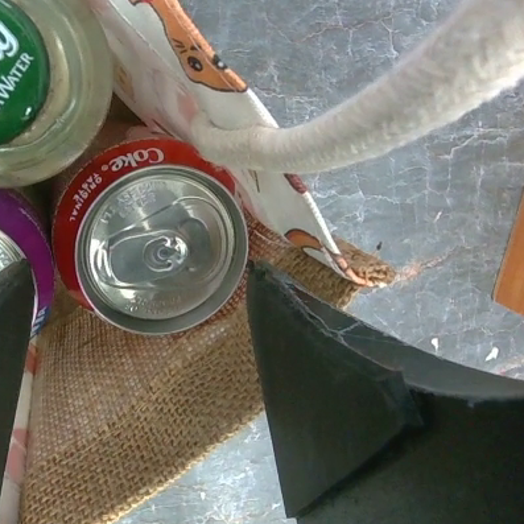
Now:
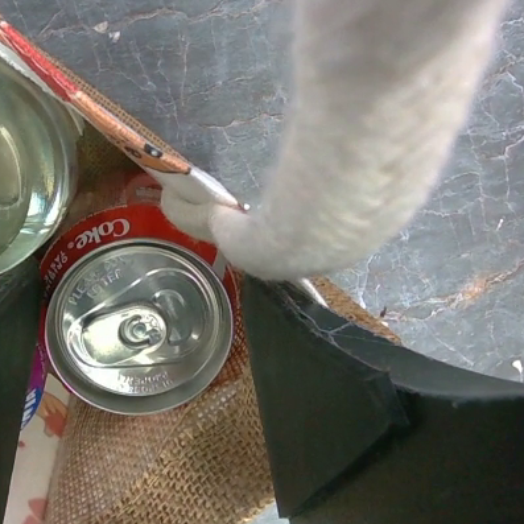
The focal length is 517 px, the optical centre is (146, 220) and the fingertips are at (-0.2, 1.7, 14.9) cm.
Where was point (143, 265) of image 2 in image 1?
[174, 191]
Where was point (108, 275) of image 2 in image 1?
[142, 197]
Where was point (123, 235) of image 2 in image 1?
[158, 162]
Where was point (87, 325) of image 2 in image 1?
[114, 245]
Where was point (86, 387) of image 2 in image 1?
[102, 307]
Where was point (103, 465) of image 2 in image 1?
[89, 396]
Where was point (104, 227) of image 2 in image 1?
[140, 154]
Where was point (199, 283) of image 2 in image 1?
[220, 215]
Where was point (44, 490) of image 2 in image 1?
[24, 421]
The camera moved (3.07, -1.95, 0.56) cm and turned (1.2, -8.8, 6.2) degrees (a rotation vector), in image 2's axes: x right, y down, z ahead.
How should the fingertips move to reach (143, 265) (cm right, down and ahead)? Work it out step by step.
Match in image 1: (174, 191)
Lens distortion: small
Corrected for the turn = (174, 191) rotated by (-1.2, 8.8, -6.2) degrees = (252, 194)
Parallax in x = 252 - 143 = 109 px
Pixels from centre = 252 - 146 = 106 px
Depth = (focal length · move right - pixels from centre · move ahead) / parallax = (517 · 3.07 - 106 · 0.56) / 109 = (1587.19 - 59.36) / 109 = 1527.83 / 109 = 14.0 cm
Right of the camera = (x - centre x) · depth / focal length = (143 - 146) · 14.0 / 517 = -0.1 cm
Down from the camera = (y - centre y) · depth / focal length = (265 - 220) · 14.0 / 517 = 1.2 cm
Offset = (right, down, depth) - fingertips = (-0.1, 1.2, 14.0) - (-0.2, 1.7, 14.9) = (0.1, -0.5, -0.9) cm
If I closed now, would that point be between the fingertips? maybe
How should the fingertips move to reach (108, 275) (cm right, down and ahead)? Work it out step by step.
Match in image 1: (142, 197)
Lens distortion: small
Corrected for the turn = (142, 197) rotated by (-1.2, 8.8, -6.2) degrees = (220, 204)
Parallax in x = 220 - 108 = 112 px
Pixels from centre = 220 - 146 = 74 px
Depth = (focal length · move right - pixels from centre · move ahead) / parallax = (517 · 3.07 - 74 · 0.56) / 112 = (1587.19 - 41.44) / 112 = 1545.75 / 112 = 13.8 cm
Right of the camera = (x - centre x) · depth / focal length = (108 - 146) · 13.8 / 517 = -1.0 cm
Down from the camera = (y - centre y) · depth / focal length = (275 - 220) · 13.8 / 517 = 1.5 cm
Offset = (right, down, depth) - fingertips = (-1.0, 1.5, 13.8) - (-0.2, 1.7, 14.9) = (-0.8, -0.2, -1.1) cm
If I closed now, would that point be between the fingertips? maybe
